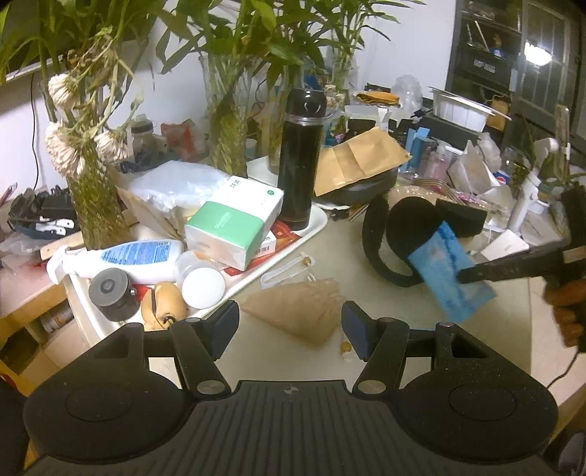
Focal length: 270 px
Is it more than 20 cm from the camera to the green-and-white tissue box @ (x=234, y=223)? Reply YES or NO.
YES
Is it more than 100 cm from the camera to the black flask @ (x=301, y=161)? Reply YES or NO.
NO
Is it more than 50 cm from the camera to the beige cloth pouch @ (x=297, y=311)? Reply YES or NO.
NO
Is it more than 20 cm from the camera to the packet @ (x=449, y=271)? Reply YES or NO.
YES
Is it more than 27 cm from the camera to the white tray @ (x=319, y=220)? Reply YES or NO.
YES
